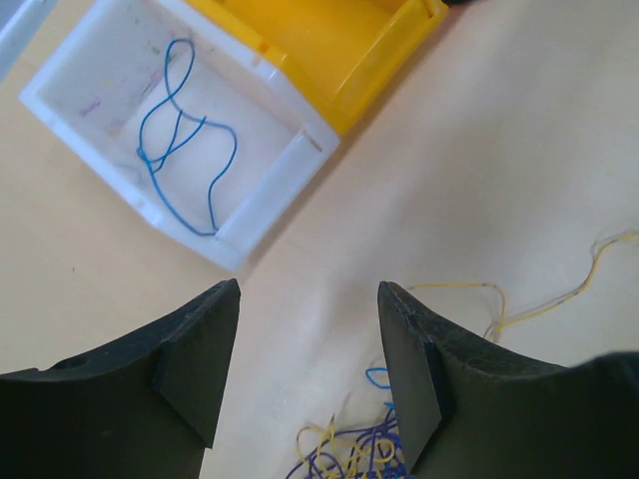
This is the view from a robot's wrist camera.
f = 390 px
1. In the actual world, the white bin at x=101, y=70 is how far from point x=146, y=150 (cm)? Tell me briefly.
The white bin at x=101, y=70 and point x=146, y=150 sit about 6.5 centimeters from each other.
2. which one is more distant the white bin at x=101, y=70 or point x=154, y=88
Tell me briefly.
Comparing the white bin at x=101, y=70 with point x=154, y=88, the object at greater depth is point x=154, y=88.
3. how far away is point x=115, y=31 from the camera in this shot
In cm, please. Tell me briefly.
The depth of point x=115, y=31 is 26.5 centimeters.
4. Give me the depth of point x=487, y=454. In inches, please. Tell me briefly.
The range from the camera to point x=487, y=454 is 2.3 inches.
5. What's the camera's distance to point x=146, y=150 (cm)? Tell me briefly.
Measured from the camera, point x=146, y=150 is 31.7 centimeters away.
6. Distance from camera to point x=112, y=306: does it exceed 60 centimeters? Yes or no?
no
